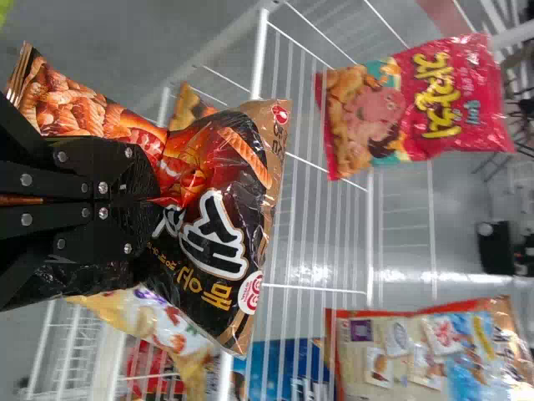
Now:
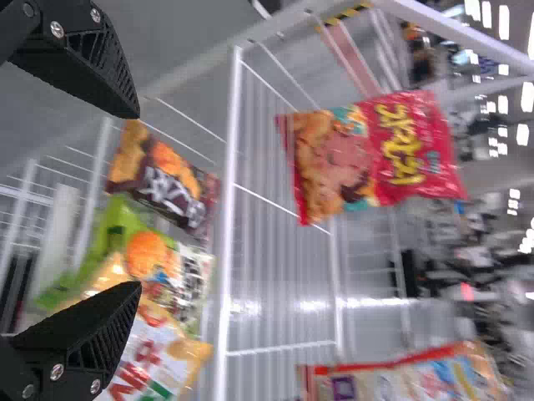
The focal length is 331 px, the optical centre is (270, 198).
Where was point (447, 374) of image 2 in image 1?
[464, 326]
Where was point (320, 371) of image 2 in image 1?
[342, 314]
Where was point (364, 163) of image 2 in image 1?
[394, 117]
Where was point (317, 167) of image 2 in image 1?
[347, 123]
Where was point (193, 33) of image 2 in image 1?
out of view
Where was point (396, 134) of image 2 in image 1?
[432, 85]
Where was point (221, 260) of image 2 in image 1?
hidden
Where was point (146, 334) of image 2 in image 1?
hidden
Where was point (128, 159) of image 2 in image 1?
[182, 123]
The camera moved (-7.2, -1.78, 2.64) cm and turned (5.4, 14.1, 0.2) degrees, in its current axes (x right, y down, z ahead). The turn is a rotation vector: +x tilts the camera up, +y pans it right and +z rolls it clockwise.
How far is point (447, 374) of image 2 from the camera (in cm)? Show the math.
In image 1: (464, 326)
Lens distortion: small
With the camera's turn undone = (464, 326) rotated by (-5.4, -14.1, -0.2) degrees = (372, 347)
Parallax in x = 372 - 447 = -75 px
Pixels from centre = 372 - 270 = 102 px
Depth = (focal length * move right - pixels from centre * move ahead) / parallax = (331 * (-7.2) - 102 * 2.64) / (-75) = (-2383.2 - 269.28) / (-75) = -2652.48 / (-75) = 35.4 cm
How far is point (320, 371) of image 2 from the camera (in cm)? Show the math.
In image 1: (342, 314)
Lens distortion: small
With the camera's turn undone = (342, 314) rotated by (-5.4, -14.1, -0.2) degrees = (261, 347)
Parallax in x = 261 - 320 = -59 px
Pixels from centre = 261 - 270 = -9 px
Depth = (focal length * move right - pixels from centre * move ahead) / parallax = (331 * (-7.2) - (-9) * 2.64) / (-59) = (-2383.2 - (-23.76)) / (-59) = -2359.44 / (-59) = 40.0 cm
